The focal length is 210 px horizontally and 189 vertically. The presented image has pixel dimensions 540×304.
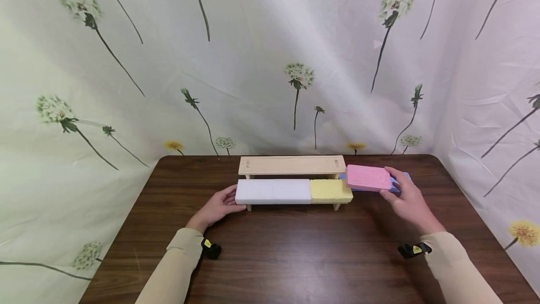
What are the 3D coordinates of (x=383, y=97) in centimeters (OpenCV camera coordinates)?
(29.7, -15.8, 54.9)

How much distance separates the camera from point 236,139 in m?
0.706

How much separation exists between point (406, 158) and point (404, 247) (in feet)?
1.366

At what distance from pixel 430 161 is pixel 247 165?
0.642 metres

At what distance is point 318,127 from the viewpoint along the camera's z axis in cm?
64.3

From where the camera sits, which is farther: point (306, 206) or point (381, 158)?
point (381, 158)

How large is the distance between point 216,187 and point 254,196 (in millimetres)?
175

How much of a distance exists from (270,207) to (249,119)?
29.3 cm

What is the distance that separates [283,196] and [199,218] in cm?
22.0

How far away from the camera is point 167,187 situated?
0.686 meters

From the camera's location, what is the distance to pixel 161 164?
0.760 m

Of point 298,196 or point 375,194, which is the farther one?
point 375,194

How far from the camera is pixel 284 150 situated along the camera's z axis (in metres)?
0.757

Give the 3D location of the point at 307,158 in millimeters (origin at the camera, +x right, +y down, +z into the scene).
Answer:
(108, 22, 602)

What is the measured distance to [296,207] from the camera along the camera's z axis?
609mm

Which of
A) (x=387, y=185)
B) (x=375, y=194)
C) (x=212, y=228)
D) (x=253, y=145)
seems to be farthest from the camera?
(x=253, y=145)

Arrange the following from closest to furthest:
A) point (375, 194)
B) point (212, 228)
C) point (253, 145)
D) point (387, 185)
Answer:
point (387, 185)
point (212, 228)
point (375, 194)
point (253, 145)

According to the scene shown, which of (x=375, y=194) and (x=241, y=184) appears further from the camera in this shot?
(x=375, y=194)

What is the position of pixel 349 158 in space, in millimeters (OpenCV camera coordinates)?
(311, 28, 823)

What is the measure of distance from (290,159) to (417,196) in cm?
31.8

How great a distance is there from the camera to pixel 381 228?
22.11 inches

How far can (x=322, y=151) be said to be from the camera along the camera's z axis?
747mm

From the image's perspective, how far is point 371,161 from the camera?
0.778m
